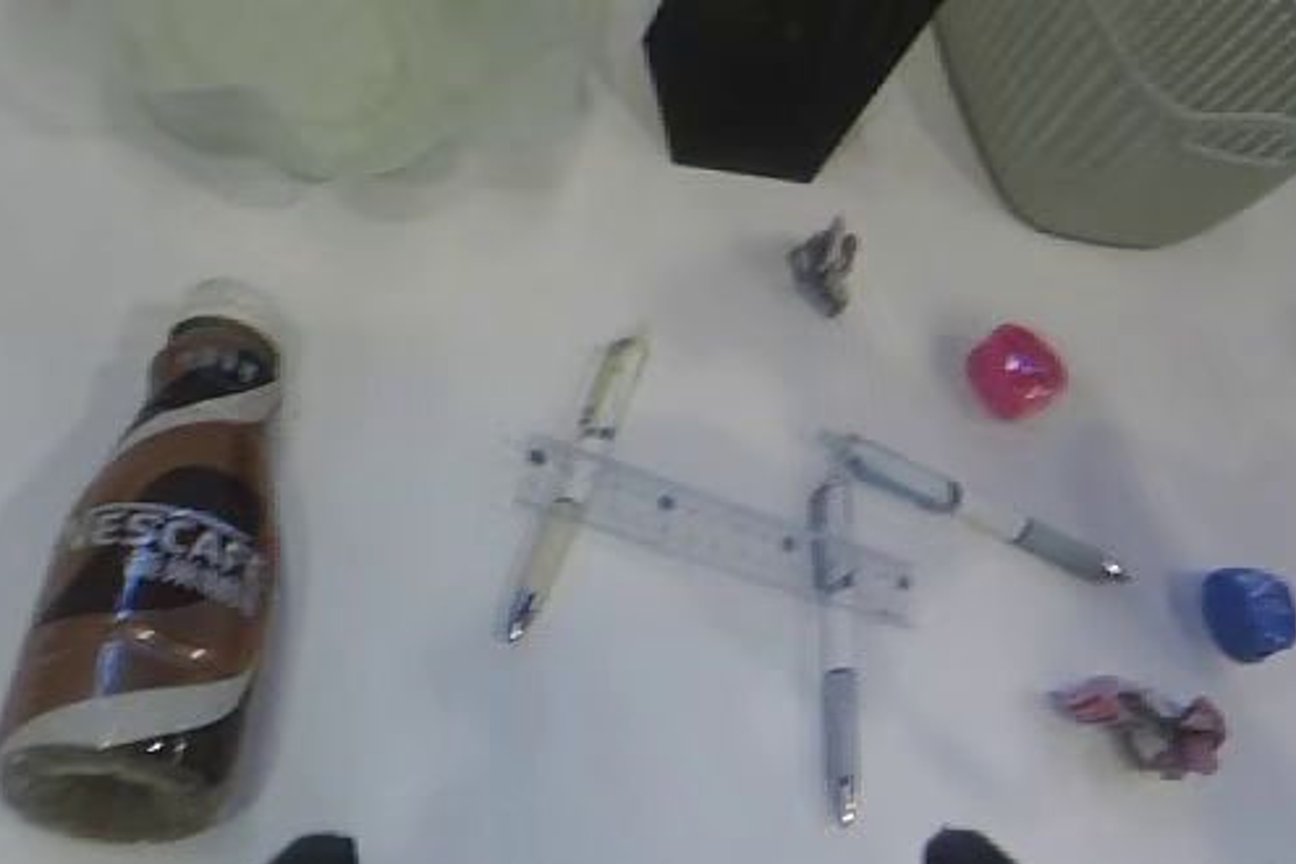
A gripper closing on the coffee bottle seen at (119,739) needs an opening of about 0.053 metres.
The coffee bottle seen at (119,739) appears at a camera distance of 0.300 metres.
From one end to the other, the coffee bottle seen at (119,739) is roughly 0.165 metres.
